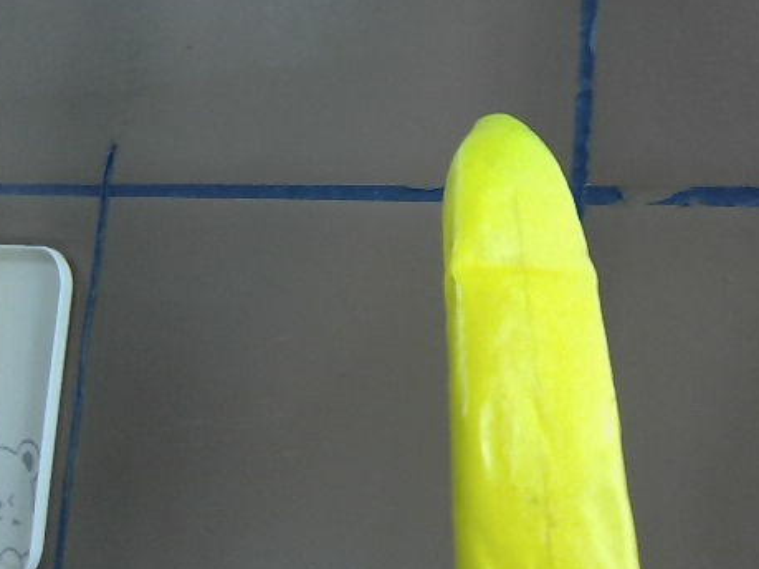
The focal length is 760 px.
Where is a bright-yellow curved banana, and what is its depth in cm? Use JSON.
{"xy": [541, 513], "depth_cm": 12.1}
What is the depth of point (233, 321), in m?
0.525
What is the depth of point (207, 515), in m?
0.517
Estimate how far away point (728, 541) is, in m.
0.359
